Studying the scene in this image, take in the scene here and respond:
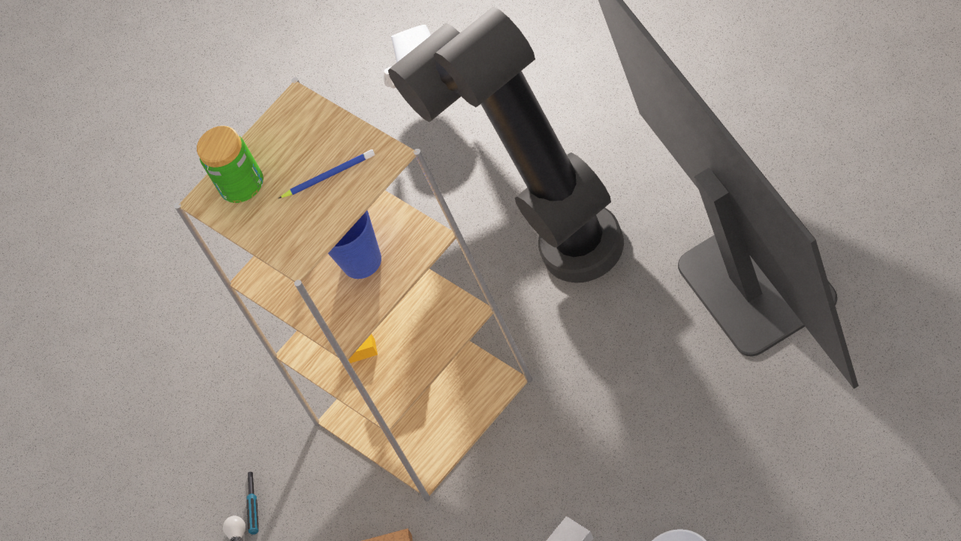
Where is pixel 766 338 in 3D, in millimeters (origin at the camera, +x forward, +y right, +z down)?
(3835, 422, 100)

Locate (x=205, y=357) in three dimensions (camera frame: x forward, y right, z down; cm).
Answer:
(410.2, -43.3, 13.7)

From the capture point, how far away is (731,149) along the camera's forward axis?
346.9 centimetres

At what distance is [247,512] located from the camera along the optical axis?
3.907m

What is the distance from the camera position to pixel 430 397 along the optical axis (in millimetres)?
3942

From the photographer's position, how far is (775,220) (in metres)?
3.470

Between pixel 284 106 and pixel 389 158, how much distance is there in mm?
190

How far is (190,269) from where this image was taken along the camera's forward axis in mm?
4206

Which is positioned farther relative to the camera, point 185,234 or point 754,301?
point 185,234

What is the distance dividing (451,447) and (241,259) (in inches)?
21.16

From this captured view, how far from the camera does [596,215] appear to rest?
4.006m

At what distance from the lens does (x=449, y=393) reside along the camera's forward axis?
3.937m

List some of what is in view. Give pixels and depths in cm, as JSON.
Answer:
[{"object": "jar", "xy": [230, 164], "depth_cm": 340.0}, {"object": "screwdriver", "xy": [251, 507], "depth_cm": 390.7}]

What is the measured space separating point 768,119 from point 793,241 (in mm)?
656

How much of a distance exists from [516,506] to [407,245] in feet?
1.494

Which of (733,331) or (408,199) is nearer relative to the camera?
(733,331)

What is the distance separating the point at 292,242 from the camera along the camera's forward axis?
340.9cm
